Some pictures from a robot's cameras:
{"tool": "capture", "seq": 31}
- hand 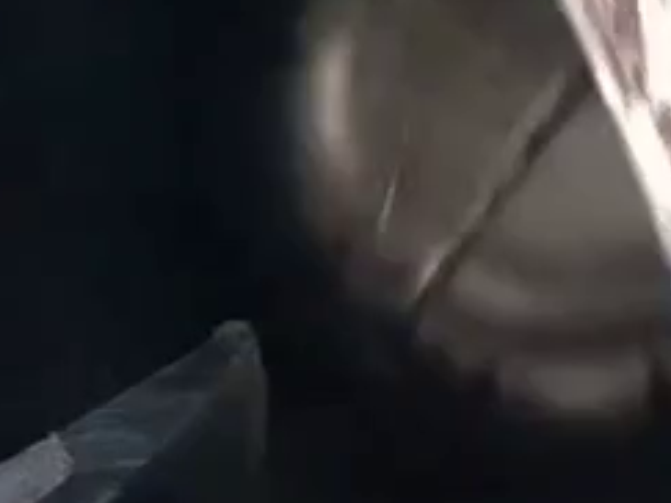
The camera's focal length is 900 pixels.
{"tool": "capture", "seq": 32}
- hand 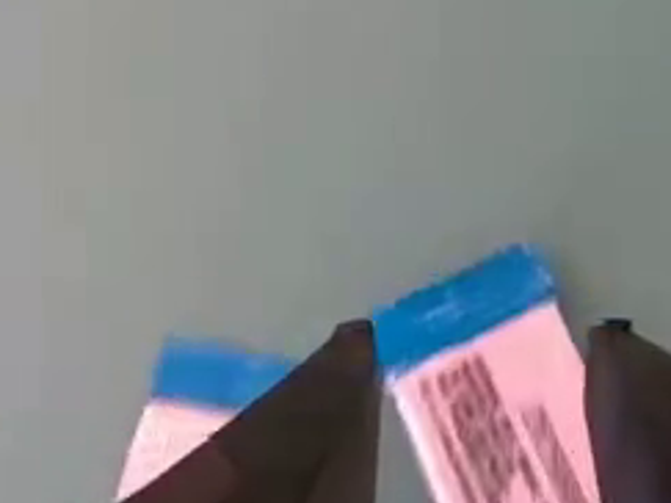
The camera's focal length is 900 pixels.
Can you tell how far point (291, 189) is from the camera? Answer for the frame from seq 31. approx. 8.4 inches
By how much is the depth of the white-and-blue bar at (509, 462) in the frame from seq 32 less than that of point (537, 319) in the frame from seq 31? 3.0 inches
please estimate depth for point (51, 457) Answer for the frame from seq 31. approx. 3.0 inches
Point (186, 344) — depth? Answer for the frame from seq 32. approx. 6.4 inches
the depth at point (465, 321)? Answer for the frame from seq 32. approx. 5.6 inches
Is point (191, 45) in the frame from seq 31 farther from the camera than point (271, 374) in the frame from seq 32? yes
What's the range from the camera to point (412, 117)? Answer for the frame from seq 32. approx. 6.3 inches
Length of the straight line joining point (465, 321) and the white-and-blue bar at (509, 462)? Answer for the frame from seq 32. approx. 0.9 inches
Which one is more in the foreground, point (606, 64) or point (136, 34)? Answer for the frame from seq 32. point (606, 64)
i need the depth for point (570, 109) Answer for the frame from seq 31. approx. 7.6 inches
